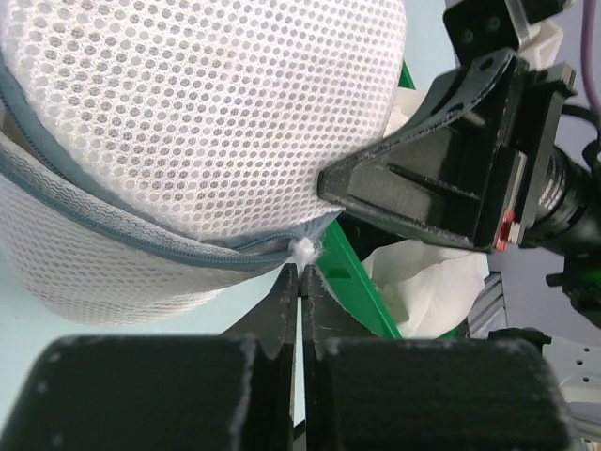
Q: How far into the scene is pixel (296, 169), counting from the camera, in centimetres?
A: 15.0 centimetres
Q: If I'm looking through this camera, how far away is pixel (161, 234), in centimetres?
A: 12.3 centimetres
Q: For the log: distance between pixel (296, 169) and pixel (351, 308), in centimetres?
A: 28.3 centimetres
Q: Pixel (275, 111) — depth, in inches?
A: 5.4 inches
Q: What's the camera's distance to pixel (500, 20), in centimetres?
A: 20.1 centimetres
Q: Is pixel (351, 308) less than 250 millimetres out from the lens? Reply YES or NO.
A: NO
